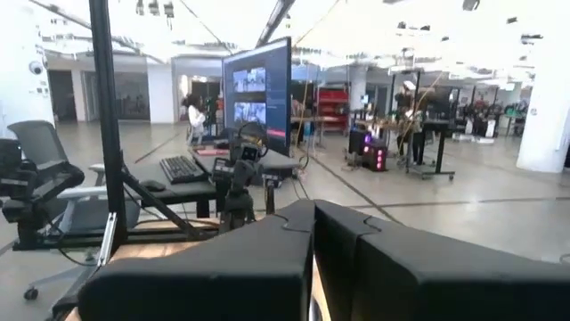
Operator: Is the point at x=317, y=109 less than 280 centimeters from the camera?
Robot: no
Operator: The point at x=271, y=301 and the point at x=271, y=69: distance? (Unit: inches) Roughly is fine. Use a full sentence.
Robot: The point at x=271, y=301 and the point at x=271, y=69 are 50 inches apart.
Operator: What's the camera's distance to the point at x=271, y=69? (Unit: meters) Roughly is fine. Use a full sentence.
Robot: From the lens, the point at x=271, y=69 is about 1.23 meters away.
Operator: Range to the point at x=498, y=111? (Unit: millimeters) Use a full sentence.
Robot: The depth of the point at x=498, y=111 is 5537 millimeters.
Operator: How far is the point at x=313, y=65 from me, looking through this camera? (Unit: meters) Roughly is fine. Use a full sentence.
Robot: Measured from the camera, the point at x=313, y=65 is 5.40 meters away.
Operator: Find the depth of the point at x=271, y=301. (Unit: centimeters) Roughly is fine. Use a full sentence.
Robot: In camera coordinates, the point at x=271, y=301 has a depth of 4 centimeters.
